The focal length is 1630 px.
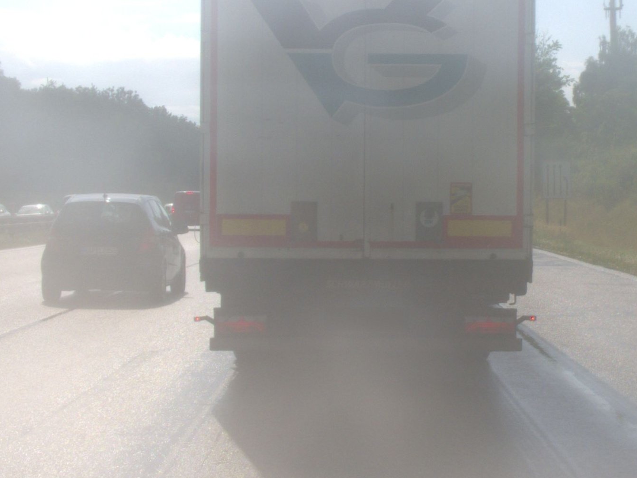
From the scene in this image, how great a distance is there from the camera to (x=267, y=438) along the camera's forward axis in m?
10.4

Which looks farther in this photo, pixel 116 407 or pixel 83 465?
pixel 116 407

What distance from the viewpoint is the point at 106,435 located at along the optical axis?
10.7 metres

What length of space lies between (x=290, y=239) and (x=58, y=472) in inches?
140

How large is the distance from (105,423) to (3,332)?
7417mm

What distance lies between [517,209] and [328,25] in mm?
1991

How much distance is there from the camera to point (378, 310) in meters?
15.1

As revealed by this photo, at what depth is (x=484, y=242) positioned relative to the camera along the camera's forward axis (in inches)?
479

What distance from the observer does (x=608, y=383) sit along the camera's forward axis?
535 inches

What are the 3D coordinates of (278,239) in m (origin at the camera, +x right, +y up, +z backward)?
(-0.29, -0.01, -12.20)

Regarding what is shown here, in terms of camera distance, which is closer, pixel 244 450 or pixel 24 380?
pixel 244 450

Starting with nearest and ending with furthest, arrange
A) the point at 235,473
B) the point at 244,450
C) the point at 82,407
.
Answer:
the point at 235,473 < the point at 244,450 < the point at 82,407

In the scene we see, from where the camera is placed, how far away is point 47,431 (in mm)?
10594

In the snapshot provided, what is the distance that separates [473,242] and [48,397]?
335cm

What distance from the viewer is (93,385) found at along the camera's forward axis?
43.3 feet

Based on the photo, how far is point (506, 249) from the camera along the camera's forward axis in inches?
479

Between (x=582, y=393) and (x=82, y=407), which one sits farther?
(x=582, y=393)

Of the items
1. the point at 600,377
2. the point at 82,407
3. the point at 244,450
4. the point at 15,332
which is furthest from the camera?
the point at 15,332

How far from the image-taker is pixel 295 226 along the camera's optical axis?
12194mm

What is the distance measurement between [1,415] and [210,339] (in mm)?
1709

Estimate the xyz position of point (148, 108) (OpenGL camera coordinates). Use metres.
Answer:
(-1.25, 0.95, -12.04)

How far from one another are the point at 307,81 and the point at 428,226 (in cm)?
144

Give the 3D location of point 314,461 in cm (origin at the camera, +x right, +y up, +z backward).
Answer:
(-2, -128, -950)
